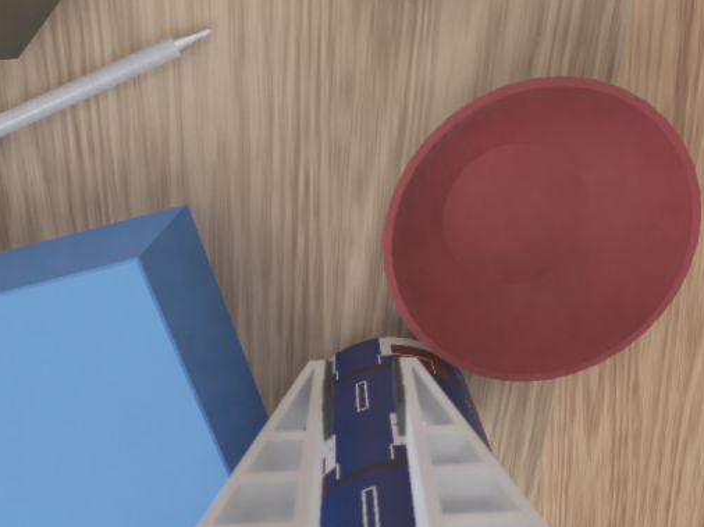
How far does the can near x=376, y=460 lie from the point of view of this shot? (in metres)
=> 0.171 metres
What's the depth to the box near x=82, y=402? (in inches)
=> 7.1 inches
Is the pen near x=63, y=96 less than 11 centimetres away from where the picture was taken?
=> Nope
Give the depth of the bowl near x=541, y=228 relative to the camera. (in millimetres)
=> 222 millimetres
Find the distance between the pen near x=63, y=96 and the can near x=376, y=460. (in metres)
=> 0.161 metres
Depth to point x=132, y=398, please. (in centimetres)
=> 18.1 centimetres
